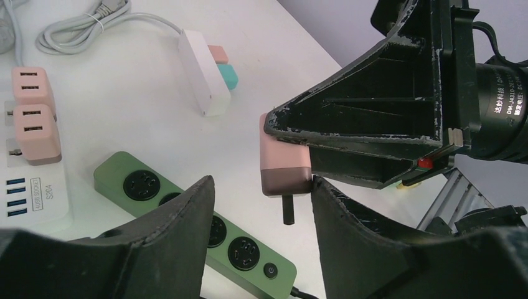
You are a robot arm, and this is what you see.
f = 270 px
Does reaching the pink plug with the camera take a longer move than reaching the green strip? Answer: no
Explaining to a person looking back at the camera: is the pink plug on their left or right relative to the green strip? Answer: left
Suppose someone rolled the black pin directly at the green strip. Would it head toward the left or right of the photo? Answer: left
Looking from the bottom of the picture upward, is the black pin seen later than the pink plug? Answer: no
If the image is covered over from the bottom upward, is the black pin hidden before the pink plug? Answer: yes
